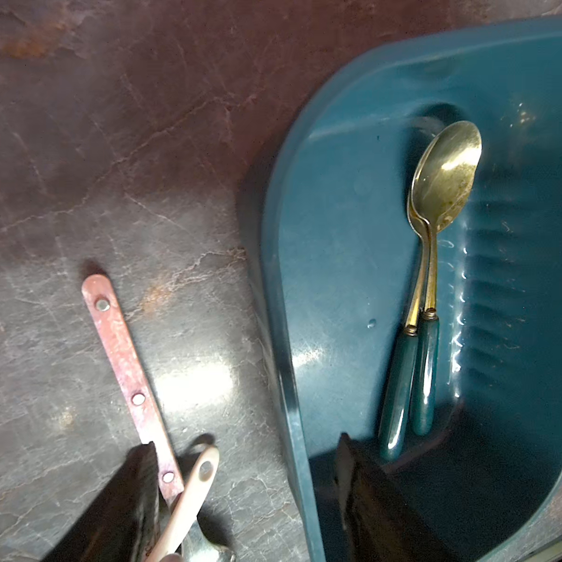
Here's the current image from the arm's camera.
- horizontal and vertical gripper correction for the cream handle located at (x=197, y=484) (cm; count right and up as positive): (-2.7, -8.0)
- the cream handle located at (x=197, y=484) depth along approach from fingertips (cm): 4.2
